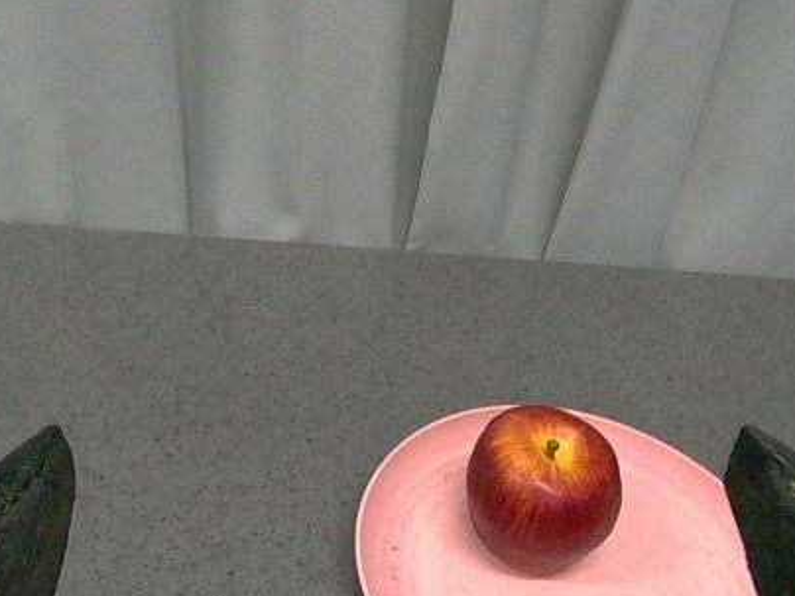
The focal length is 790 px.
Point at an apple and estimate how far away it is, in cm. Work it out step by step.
Location: (542, 475)
Edges: (544, 406), (544, 575)
Span in the image = 575 - 406 = 169 px
Physical span ≈ 8.5 cm
Depth = focal length * physical span / span in the image = 790 * 8.5 / 169 = 39.7 cm
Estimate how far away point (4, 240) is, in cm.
69.2
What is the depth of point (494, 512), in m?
0.391
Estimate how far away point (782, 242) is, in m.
0.693
